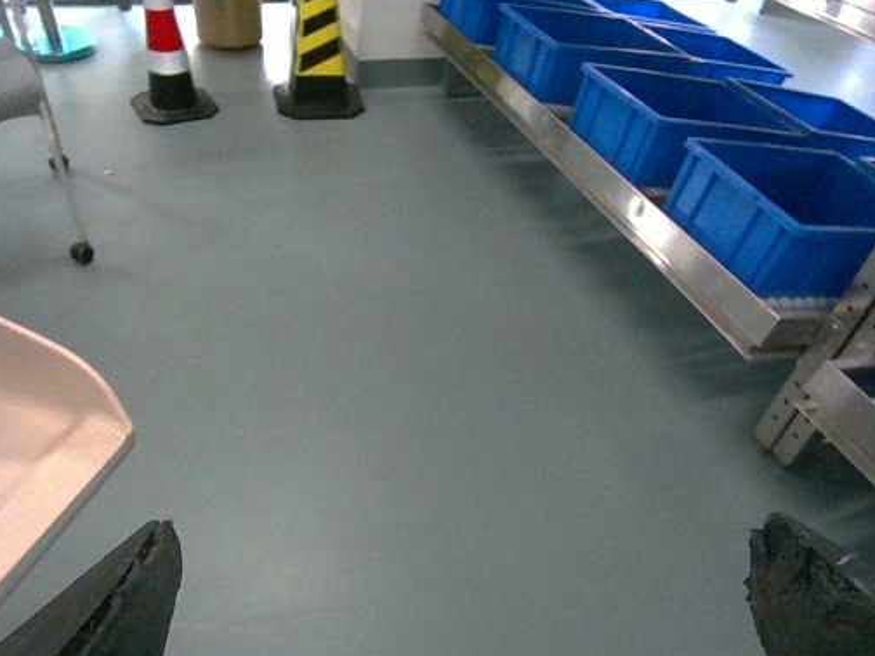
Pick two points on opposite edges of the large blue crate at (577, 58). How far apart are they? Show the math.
True size ≈ 51.2 cm
Endpoints: (497, 49), (680, 71)
Size in pixels = √((680 - 497)² + (71 - 49)²) = 184 px
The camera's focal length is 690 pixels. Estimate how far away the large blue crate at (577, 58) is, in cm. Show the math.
Depth = focal length · true size / size in pixels = 690 · 51.2 / 184 = 192.0 cm
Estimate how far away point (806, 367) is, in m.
1.318
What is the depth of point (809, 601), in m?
0.083
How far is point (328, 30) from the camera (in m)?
2.313
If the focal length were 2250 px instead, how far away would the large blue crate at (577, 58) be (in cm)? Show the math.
Depth = focal length · true size / size in pixels = 2250 · 51.2 / 184 = 626.1 cm
